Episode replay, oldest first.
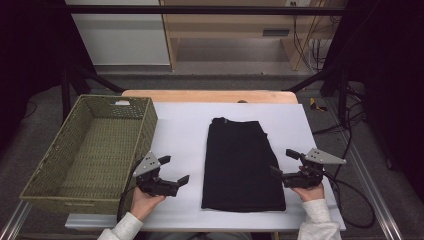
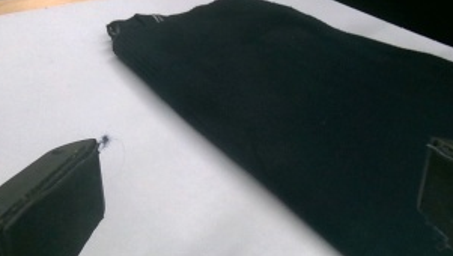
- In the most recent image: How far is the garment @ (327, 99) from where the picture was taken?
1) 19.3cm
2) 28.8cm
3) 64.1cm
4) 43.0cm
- 2
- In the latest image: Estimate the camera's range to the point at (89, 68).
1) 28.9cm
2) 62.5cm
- 1
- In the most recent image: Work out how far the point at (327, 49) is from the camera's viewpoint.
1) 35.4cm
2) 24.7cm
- 1
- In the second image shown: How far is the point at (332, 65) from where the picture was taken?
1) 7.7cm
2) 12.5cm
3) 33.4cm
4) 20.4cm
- 3
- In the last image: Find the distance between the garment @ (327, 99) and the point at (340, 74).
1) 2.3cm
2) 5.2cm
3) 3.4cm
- 2
